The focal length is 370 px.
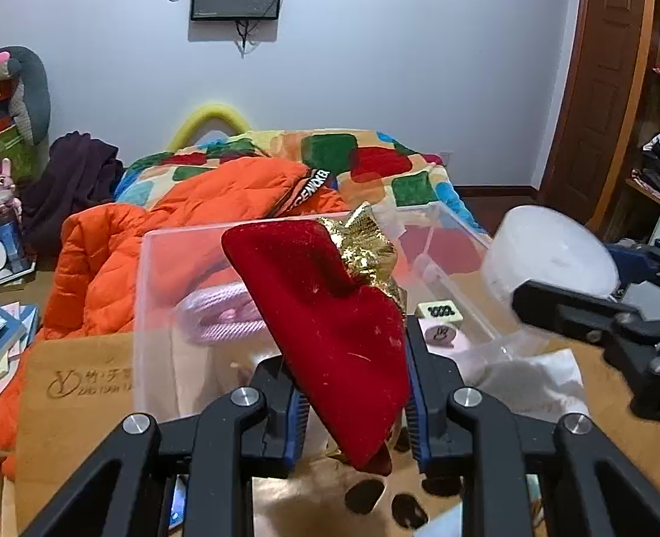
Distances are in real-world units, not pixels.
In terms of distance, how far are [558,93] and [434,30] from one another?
3.495 ft

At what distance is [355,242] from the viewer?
0.115 metres

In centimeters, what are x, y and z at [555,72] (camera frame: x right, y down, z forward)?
(151.4, -130.5, 187.2)

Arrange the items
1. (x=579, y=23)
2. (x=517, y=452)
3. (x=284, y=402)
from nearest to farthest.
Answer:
(x=517, y=452) → (x=284, y=402) → (x=579, y=23)

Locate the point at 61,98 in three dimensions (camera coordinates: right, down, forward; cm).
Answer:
(-131.3, -75.9, 126.2)

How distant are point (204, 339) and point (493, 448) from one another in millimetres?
149

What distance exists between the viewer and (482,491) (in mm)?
53

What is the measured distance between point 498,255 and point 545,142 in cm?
263.6

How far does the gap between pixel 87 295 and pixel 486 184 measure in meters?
2.451

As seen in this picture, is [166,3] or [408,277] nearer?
[408,277]

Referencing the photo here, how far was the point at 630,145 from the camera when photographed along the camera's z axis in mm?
1032

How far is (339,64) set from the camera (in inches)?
62.85

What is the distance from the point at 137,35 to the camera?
48.95 inches

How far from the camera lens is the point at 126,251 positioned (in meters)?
0.367

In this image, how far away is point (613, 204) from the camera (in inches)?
47.28

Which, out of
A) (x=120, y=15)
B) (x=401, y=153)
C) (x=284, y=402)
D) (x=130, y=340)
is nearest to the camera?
(x=284, y=402)

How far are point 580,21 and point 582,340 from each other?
2591mm

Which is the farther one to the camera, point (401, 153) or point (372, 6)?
point (372, 6)

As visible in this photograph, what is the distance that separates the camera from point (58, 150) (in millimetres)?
766

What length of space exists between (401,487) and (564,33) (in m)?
2.714

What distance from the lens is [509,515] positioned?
0.151ft

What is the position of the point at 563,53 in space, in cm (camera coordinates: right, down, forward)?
(155.2, -141.4, 177.0)
